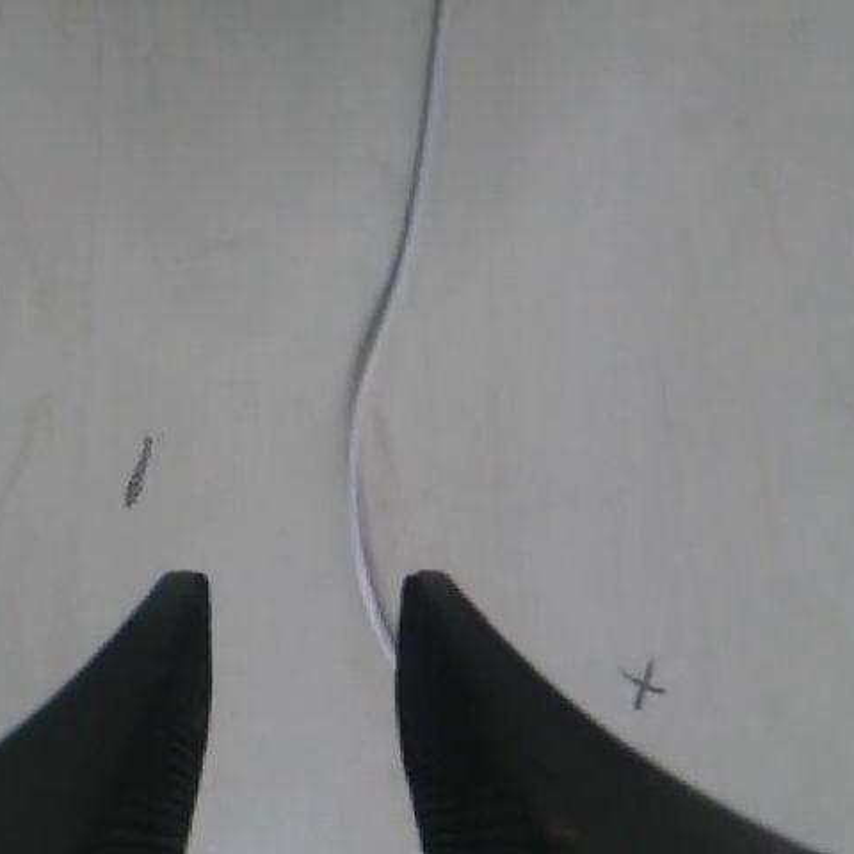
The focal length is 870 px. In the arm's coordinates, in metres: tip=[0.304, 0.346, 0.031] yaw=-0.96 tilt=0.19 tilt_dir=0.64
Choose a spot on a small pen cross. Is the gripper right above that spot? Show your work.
Small pen cross: pixel (643, 685)
Where the gripper would land: (305, 514)
Gap right in the image ≈ 0.070 m
Gap up in the image ≈ -0.036 m
Image right, in the arm's axes = (cos(yaw), sin(yaw)) = (cos(-0.96), sin(-0.96)) = (0.574, -0.819)
Image up, in the arm's axes = (-sin(yaw), cos(yaw)) = (0.819, 0.574)
Move = gap right · image right + gap up · image up = 0.070 · (0.574, -0.819) + (-0.036) · (0.819, 0.574) = (0.011, -0.078) m
Target = tip + move = (0.304, 0.346) + (0.011, -0.078) = (0.315, 0.268) m
Distance to move = √(0.011² + (-0.078)²) = 0.079 m
Lined up (within 0.02 m)? 0.079 ≥ 0.02, so no
